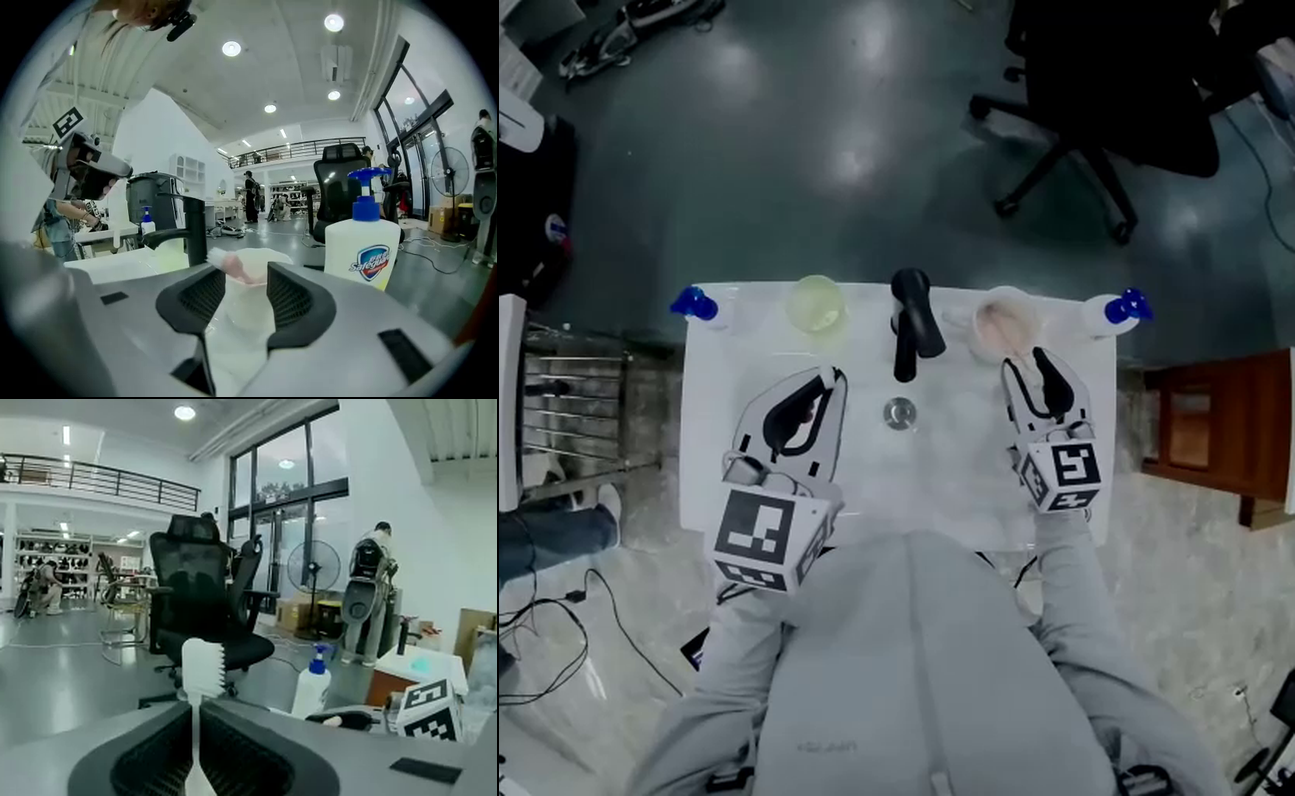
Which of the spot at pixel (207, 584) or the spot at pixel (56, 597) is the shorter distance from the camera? The spot at pixel (207, 584) is nearer.
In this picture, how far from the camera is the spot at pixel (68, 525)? Roughly 14.9 feet from the viewpoint.
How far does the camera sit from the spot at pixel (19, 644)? Depth: 4.4 feet.
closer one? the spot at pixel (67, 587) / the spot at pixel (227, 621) The spot at pixel (227, 621), it seems.
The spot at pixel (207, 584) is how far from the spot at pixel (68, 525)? Around 19.7 feet.
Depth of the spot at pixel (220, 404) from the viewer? About 15.5 feet from the camera.
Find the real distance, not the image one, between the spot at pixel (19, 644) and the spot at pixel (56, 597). Approximately 5.4 feet.
